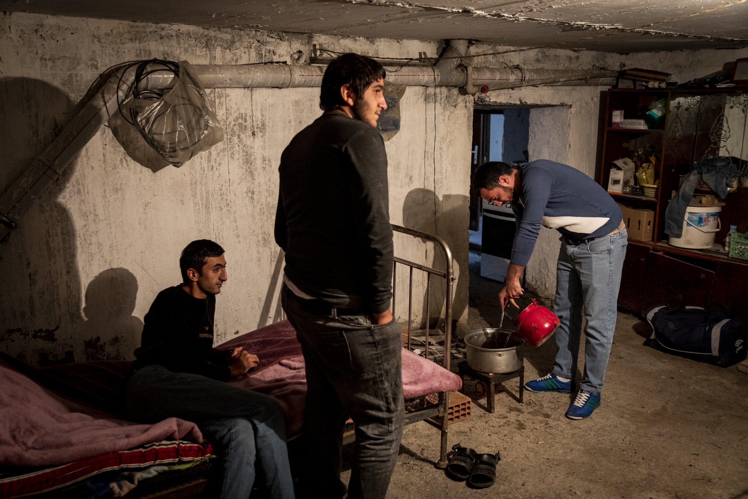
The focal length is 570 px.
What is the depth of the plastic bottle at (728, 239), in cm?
485.5
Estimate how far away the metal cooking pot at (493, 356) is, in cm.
363.1
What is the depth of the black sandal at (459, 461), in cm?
303.9
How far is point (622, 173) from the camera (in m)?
5.61
